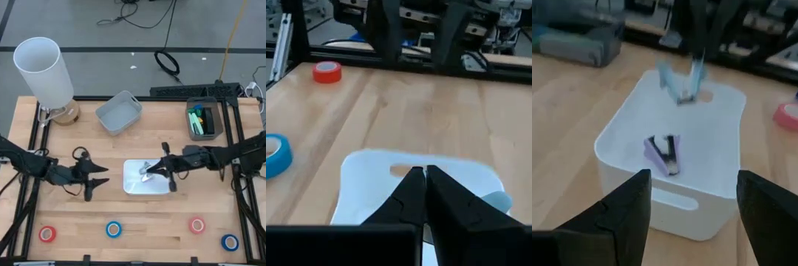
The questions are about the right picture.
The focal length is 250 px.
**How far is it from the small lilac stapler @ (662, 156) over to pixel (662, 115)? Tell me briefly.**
3.5 in

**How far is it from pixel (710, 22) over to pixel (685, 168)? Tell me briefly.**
6.7 in

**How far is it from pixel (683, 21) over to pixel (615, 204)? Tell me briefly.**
8.4 in

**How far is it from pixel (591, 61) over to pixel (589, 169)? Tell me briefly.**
10.6 in

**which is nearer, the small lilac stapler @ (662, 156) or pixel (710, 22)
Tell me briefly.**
Going with pixel (710, 22).

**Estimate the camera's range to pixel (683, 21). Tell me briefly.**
Roughly 9.5 in from the viewpoint.

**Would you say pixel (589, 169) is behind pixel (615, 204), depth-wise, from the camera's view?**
yes

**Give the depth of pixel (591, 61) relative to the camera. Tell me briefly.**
About 19.2 in from the camera.

